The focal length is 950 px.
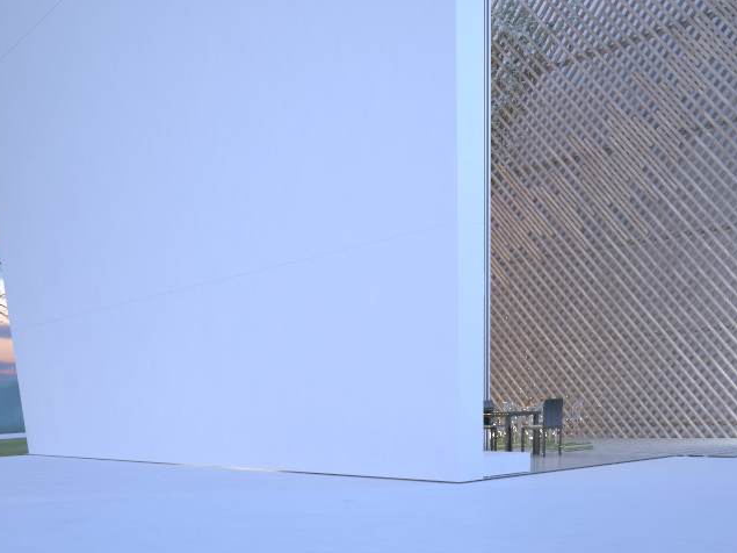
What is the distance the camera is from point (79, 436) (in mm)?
10374

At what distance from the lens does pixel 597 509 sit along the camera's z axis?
4.27 metres

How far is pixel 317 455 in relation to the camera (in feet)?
22.5

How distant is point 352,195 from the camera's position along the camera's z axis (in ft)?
21.7

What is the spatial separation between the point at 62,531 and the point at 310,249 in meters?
3.09

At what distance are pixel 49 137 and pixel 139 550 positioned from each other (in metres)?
7.48

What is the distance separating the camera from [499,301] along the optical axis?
10.6 meters

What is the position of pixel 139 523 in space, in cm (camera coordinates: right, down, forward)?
(-108, 107, 450)

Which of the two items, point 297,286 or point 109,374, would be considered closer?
point 297,286

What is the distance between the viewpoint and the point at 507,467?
6.04 m

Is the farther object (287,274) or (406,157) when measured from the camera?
(287,274)

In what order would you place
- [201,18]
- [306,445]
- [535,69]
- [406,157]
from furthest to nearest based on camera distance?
[535,69] → [201,18] → [306,445] → [406,157]

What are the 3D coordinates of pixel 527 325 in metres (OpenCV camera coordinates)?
(1.59, 0.46, 10.31)

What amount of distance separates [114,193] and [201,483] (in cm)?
360

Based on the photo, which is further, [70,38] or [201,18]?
[70,38]

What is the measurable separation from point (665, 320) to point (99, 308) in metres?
5.21

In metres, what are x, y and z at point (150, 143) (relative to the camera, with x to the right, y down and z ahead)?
(-1.74, -0.96, 8.77)

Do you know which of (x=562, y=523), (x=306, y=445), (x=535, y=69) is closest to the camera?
(x=562, y=523)

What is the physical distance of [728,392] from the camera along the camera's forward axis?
8715mm

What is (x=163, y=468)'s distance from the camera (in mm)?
8174

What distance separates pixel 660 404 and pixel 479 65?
14.3 ft

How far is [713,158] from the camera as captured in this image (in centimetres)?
910

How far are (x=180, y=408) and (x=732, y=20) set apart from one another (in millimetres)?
5299
